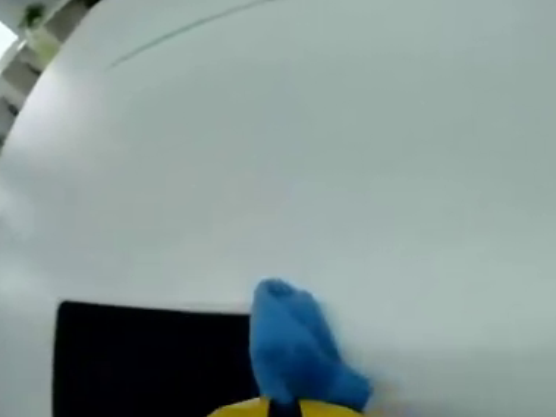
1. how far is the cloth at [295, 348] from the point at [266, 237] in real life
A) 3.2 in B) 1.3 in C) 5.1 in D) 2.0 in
A)
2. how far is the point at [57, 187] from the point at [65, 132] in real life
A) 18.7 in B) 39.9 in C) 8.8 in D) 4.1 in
D)
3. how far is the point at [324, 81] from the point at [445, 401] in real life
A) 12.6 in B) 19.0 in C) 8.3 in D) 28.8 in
C)
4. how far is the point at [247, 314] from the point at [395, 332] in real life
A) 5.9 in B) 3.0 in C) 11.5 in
B)
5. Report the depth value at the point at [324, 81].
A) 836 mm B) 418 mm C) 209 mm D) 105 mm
C)
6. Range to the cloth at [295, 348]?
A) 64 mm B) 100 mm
B)
